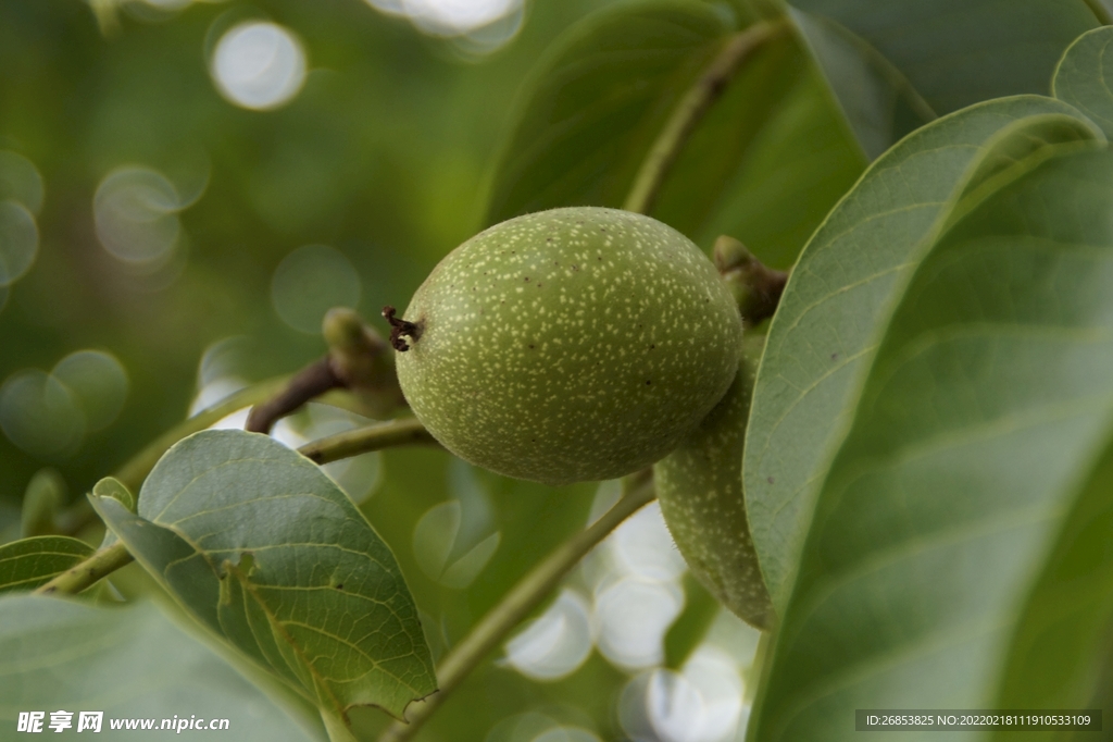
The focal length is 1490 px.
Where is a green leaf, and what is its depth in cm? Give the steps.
Location: (863, 300)
Opposite edges: (751, 532), (996, 100)
Size in the image = sqrt((996 - 751)^2 + (532 - 100)^2) = 497 px
Real size: about 6.0 cm
Depth = focal length * real size / size in the image = 1490 * 6.0 / 497 = 18.0 cm
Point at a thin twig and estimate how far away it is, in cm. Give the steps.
Location: (696, 111)
Opposite edges: (624, 207), (760, 22)
Size in the image = sqrt((760 - 624)^2 + (207 - 22)^2) = 230 px
Real size: about 4.1 cm
Depth = focal length * real size / size in the image = 1490 * 4.1 / 230 = 26.6 cm
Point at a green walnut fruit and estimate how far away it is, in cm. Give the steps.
Location: (567, 344)
Opposite edges: (398, 371), (738, 321)
Size in the image = sqrt((738 - 398)^2 + (371 - 321)^2) = 344 px
Real size: about 4.8 cm
Depth = focal length * real size / size in the image = 1490 * 4.8 / 344 = 20.8 cm
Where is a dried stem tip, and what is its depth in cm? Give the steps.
Location: (749, 280)
Opposite edges: (721, 237), (772, 316)
Size in the image = sqrt((772 - 721)^2 + (316 - 237)^2) = 94 px
Real size: about 1.4 cm
Depth = focal length * real size / size in the image = 1490 * 1.4 / 94 = 22.2 cm
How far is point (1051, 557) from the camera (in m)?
0.150
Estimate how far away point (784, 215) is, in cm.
29.1
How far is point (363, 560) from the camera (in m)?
0.195
